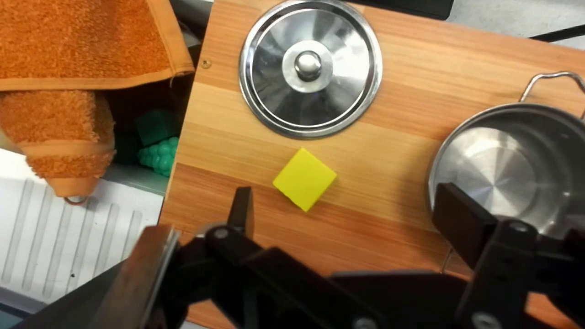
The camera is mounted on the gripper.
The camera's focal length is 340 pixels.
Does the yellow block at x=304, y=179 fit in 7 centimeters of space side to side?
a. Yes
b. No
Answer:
a
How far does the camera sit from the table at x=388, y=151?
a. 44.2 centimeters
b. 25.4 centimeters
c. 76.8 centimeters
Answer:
b
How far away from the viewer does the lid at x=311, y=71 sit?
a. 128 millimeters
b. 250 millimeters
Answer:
b
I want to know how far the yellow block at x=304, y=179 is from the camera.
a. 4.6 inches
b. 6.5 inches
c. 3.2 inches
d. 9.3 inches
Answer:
d
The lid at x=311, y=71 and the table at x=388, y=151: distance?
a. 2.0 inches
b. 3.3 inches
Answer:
b
